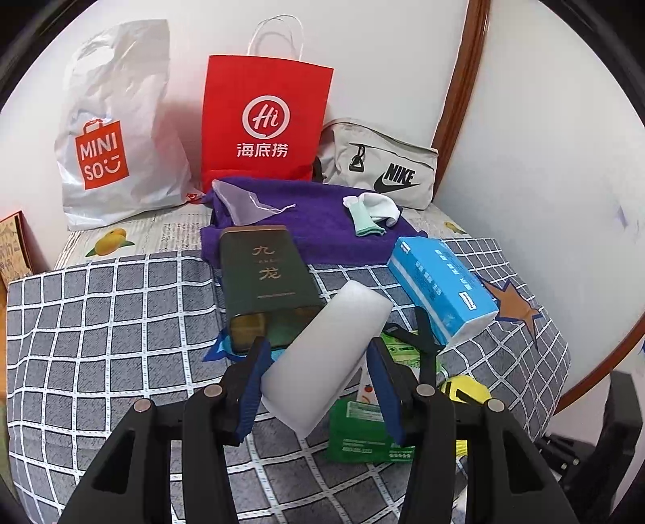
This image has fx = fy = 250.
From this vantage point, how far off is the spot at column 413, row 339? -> 233 mm
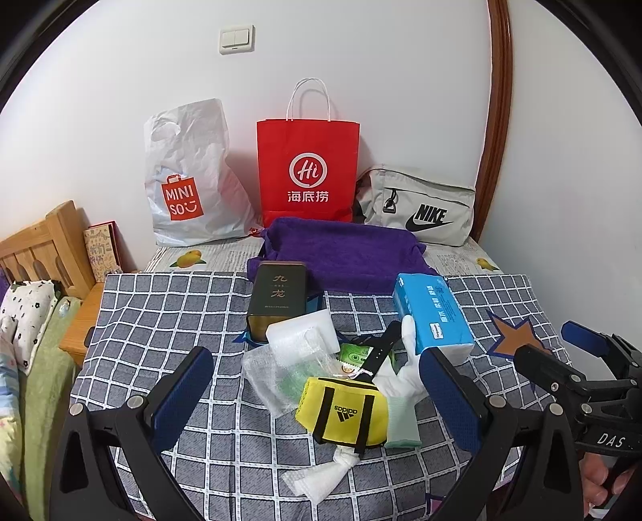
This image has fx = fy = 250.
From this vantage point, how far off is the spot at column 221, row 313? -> 377 mm
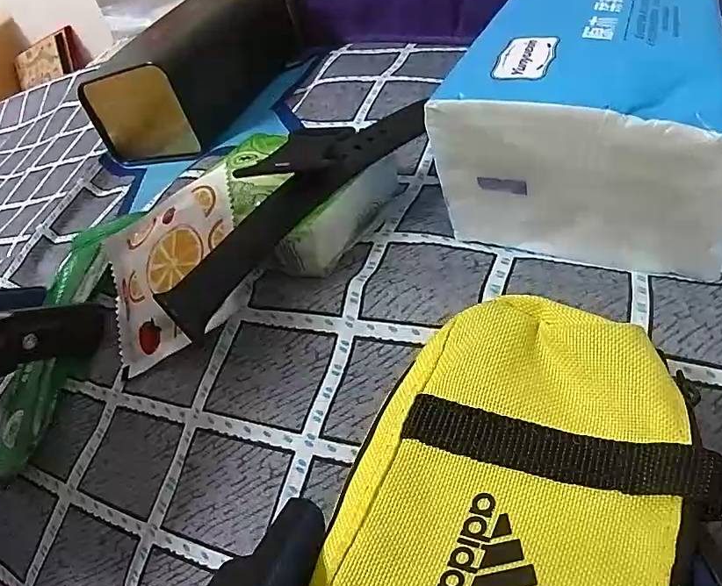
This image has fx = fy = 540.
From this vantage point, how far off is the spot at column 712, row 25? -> 144 mm
